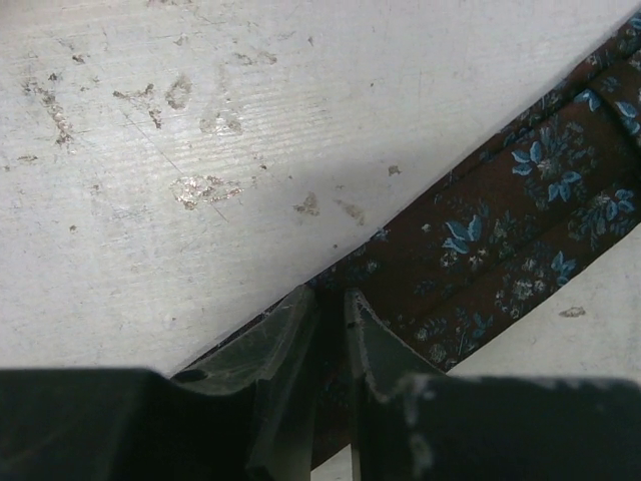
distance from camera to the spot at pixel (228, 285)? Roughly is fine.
The spot at pixel (228, 285) sits 15 cm from the camera.

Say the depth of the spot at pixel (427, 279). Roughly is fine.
From the viewpoint of this photo, the spot at pixel (427, 279) is 15 cm away.

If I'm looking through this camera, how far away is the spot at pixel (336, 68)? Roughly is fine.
The camera depth at the spot at pixel (336, 68) is 15 cm.

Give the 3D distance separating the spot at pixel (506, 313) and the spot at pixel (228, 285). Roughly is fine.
The 3D distance between the spot at pixel (506, 313) and the spot at pixel (228, 285) comes to 10 cm.

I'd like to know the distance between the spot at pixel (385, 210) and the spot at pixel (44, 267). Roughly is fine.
From the spot at pixel (385, 210) to the spot at pixel (44, 267) it is 12 cm.

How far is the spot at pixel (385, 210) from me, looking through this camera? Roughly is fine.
The distance between the lens and the spot at pixel (385, 210) is 15 cm.

